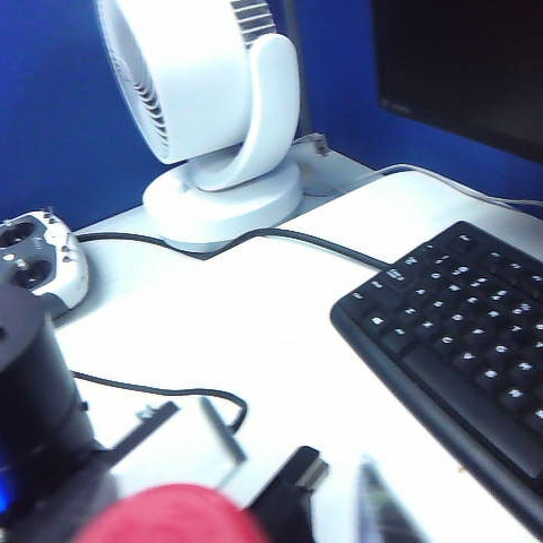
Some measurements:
How far is the keyboard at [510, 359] beyond where the jaws currently end, along the gripper axis? In inches, please. A rough figure will do. Format: JSON
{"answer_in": 8}
If I wanted my jaws lined up with the keyboard, how far would I slide sideways? In inches, please. A rough figure will do. Format: JSON Use signs: + is right.
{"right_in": 6}
